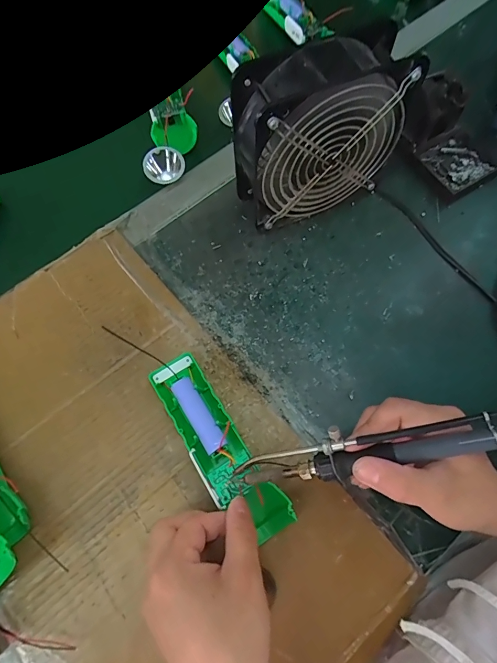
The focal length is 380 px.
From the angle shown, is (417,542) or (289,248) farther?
(289,248)

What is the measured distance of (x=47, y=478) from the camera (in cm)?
31.2

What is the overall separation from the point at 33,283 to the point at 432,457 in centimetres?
36.2

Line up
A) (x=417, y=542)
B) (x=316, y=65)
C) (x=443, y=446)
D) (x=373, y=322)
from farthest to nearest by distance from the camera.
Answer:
(x=373, y=322), (x=417, y=542), (x=316, y=65), (x=443, y=446)

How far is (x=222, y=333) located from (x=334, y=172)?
0.584ft

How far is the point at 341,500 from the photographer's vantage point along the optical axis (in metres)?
0.303

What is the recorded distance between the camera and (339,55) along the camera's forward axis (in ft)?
0.858

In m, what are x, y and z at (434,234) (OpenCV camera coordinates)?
(0.188, -0.098, 0.380)

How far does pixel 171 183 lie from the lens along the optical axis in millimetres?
395

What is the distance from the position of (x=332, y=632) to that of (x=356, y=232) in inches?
13.51

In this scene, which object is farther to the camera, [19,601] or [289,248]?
[289,248]

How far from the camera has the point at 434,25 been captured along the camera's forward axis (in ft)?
1.398

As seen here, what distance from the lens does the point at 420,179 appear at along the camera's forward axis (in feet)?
1.272

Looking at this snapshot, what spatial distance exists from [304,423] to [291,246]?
0.176m

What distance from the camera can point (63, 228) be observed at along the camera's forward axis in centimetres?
81.2

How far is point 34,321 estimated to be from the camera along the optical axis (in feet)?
1.143

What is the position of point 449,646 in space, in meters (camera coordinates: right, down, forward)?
(0.111, 0.174, 0.208)

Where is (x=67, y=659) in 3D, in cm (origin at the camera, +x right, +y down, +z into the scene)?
(-12.6, 23.0, 26.3)

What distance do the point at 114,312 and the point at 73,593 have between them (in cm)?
22.6

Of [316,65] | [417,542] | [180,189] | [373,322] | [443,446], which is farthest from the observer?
[180,189]

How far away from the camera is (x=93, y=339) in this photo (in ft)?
1.132

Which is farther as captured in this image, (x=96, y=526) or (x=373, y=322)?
(x=373, y=322)

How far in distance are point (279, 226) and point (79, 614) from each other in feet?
1.207
